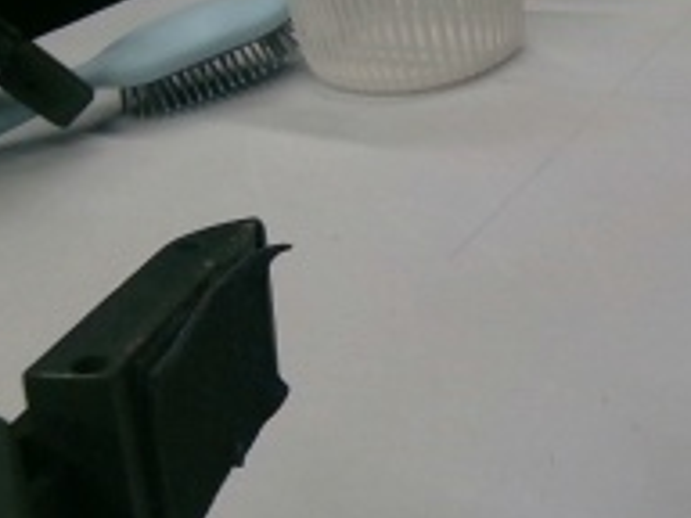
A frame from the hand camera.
<question>For this image, is the camera closer to pixel (502, 426) or not, when compared with pixel (185, 379)? True or false?</question>
<answer>false</answer>
<question>In this picture, how far from the camera is pixel (106, 77), in inches? Just the number.</question>
<answer>17</answer>
<question>Quick check: how far is pixel (170, 411) from pixel (502, 426), in inches? Just the number.</question>
<answer>5</answer>
<question>Nearer to camera: pixel (160, 275), or pixel (379, 41)?</question>
<answer>pixel (160, 275)</answer>
<question>depth of pixel (250, 26)
Measure in inches. Just the number.</question>
<answer>17</answer>
<question>Where along the depth axis is pixel (170, 411), counting from the camera, in inches? Just the number.</question>
<answer>3</answer>
